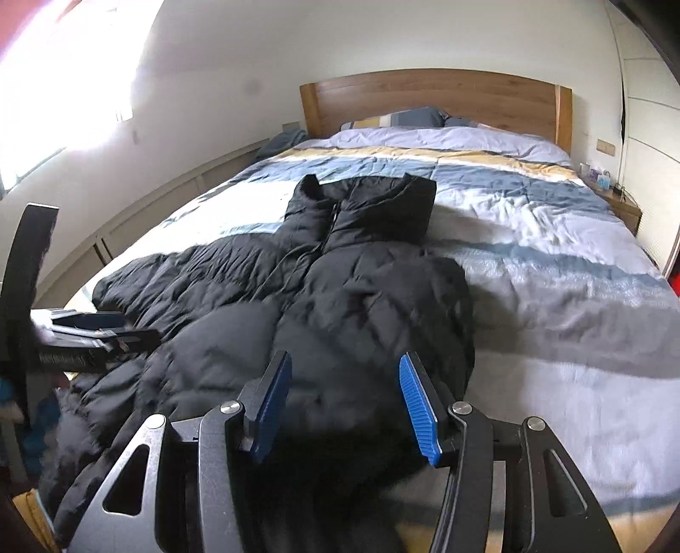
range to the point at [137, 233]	112 cm
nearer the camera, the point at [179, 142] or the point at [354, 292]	the point at [354, 292]
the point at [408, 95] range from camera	126 cm
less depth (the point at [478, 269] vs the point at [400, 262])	the point at [400, 262]
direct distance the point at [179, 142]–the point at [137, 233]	61 cm
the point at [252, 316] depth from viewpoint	24 cm
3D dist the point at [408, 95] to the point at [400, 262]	154 cm
